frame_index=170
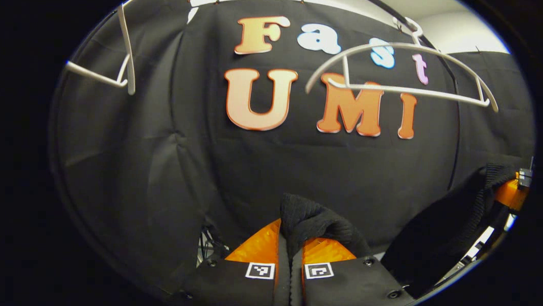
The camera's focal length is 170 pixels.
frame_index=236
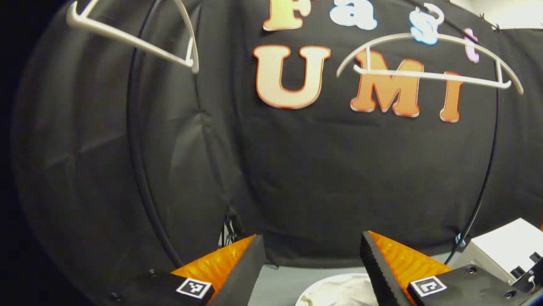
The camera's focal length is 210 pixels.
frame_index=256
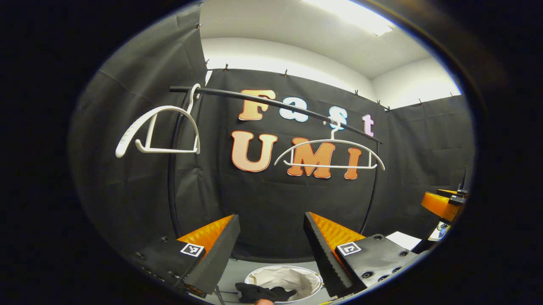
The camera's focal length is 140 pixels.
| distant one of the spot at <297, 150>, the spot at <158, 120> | the spot at <297, 150> |
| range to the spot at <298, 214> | 0.958 meters |
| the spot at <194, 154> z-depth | 0.878 meters |
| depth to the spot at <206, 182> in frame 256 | 0.933 meters |
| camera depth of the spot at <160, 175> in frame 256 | 0.563 meters |
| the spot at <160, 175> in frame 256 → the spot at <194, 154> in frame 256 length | 0.348 meters |
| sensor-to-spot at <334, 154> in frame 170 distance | 0.758 meters |
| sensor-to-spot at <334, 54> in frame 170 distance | 0.609 meters |
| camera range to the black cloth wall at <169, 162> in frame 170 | 0.647 meters |
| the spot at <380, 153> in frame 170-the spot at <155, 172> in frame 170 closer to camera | the spot at <155, 172> in frame 170 |
